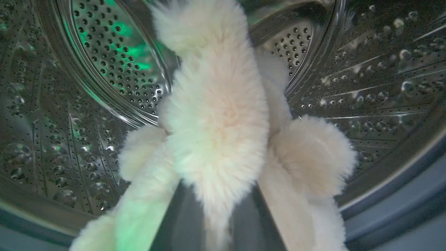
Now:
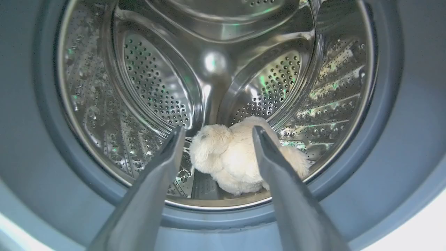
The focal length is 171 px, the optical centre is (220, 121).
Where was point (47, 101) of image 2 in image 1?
out of view
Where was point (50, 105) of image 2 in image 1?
out of view
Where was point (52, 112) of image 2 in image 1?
out of view
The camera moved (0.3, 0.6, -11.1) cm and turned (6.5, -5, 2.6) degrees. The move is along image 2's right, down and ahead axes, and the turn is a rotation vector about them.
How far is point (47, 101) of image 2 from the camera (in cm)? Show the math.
In image 1: out of view, so can't triangulate
Estimated depth ≈ 14.1 cm
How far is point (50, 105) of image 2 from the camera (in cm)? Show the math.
In image 1: out of view, so can't triangulate
Estimated depth ≈ 14.5 cm
